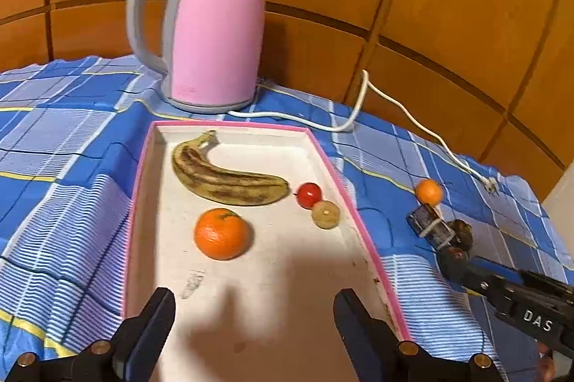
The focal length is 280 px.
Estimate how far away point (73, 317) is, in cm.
13.9
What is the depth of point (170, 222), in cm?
22.8
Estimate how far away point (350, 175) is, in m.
0.323
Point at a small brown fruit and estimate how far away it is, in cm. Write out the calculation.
Location: (325, 215)
Opposite edges: (313, 221), (339, 208)
Size in the image = √((339 - 313)² + (221 - 208)²) = 29 px
Real size ≈ 2.6 cm
Depth = focal length · real size / size in the image = 280 · 2.6 / 29 = 25.1 cm
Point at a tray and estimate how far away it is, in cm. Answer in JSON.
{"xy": [147, 192], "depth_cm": 23.5}
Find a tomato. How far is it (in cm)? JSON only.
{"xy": [308, 194], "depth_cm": 25.4}
